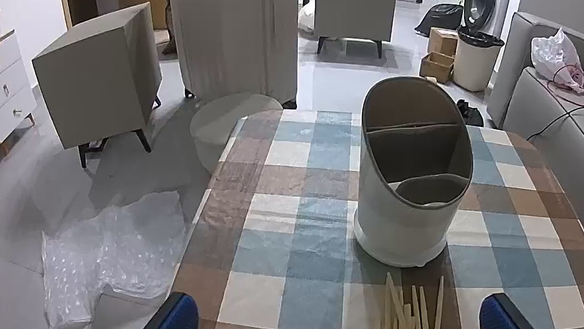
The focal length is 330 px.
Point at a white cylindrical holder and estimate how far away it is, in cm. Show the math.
Pixel: (417, 150)
Edge pixels: (407, 266), (422, 78)
Size in pixels = sqrt((422 - 407)^2 + (266 - 78)^2) = 189 px
Actual size: about 19.9 cm
Depth = focal length * actual size / size in pixels = 330 * 19.9 / 189 = 34.7 cm
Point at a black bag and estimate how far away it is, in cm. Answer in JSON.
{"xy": [446, 16], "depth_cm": 194.5}
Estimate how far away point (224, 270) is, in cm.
34.7
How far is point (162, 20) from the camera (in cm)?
217.8
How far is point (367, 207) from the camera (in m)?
0.33
